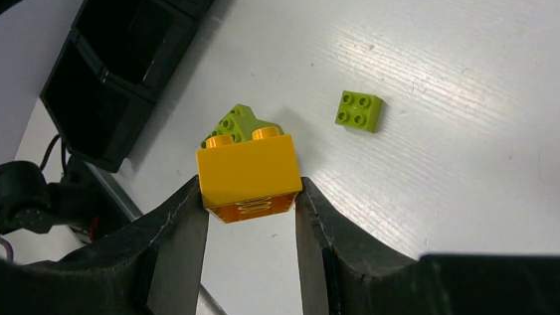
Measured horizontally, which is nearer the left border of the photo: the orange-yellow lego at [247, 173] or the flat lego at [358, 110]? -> the orange-yellow lego
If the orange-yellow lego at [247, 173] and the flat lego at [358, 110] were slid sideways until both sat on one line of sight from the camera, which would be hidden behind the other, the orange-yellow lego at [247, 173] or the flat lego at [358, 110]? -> the flat lego
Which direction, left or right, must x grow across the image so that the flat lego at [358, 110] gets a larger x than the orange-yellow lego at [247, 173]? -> right
